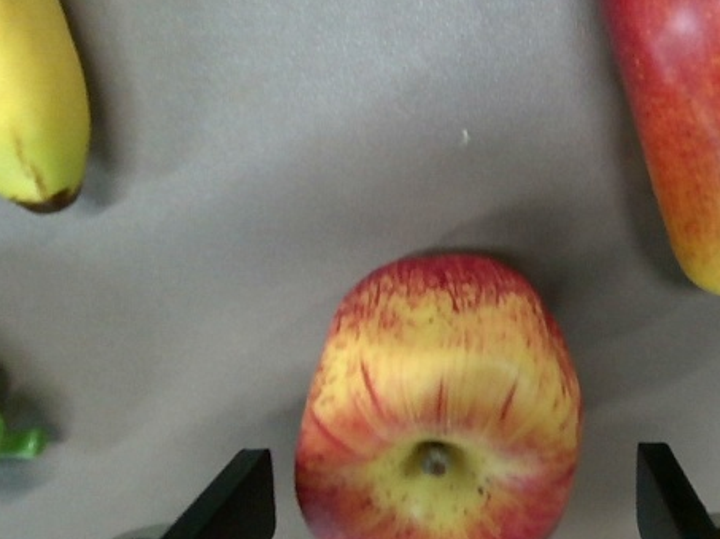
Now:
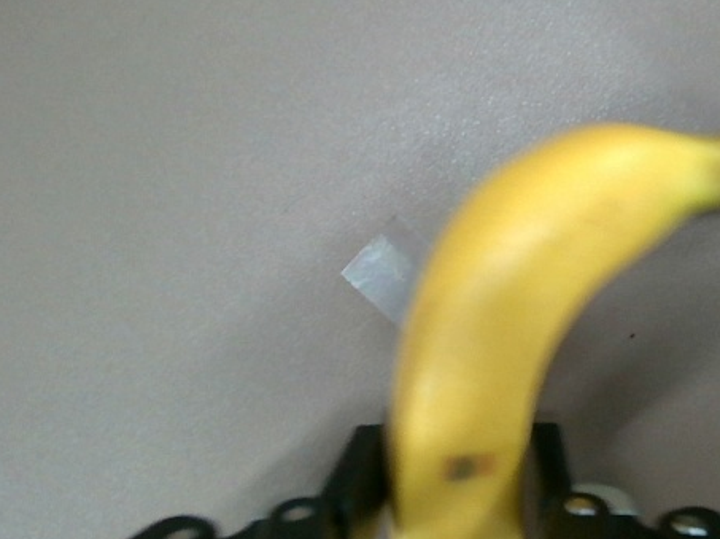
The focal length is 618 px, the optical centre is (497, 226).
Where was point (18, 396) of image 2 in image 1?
out of view
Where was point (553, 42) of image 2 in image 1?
out of view
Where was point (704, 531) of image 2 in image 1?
on the gripper
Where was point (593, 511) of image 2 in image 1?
on the gripper
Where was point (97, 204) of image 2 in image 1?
out of view
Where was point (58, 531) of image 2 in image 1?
out of view
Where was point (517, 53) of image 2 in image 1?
out of view
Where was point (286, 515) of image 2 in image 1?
on the gripper
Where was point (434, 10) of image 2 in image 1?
out of view
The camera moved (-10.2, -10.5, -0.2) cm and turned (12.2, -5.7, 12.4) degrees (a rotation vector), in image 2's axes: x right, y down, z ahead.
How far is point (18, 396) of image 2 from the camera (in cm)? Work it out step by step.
In image 1: out of view, so can't triangulate
Depth ~ 17.2 cm
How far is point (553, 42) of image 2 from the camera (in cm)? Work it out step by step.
In image 1: out of view, so can't triangulate
Depth ~ 17.3 cm
